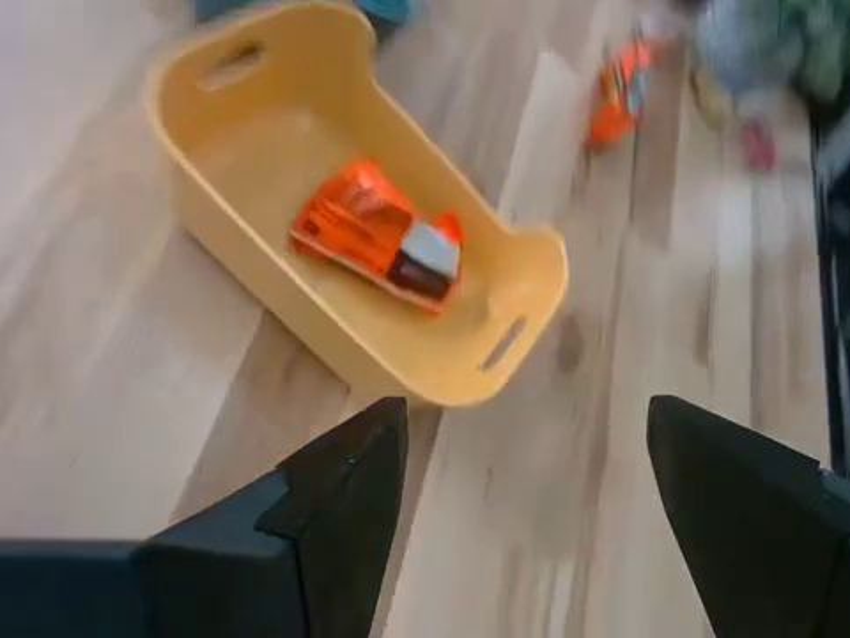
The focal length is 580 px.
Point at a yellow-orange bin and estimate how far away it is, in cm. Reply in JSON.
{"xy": [250, 132], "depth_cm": 23.8}
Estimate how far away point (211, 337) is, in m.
0.216
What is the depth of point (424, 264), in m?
0.237
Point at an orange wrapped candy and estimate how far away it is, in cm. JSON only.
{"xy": [381, 240], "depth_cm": 23.4}
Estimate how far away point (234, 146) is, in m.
0.234
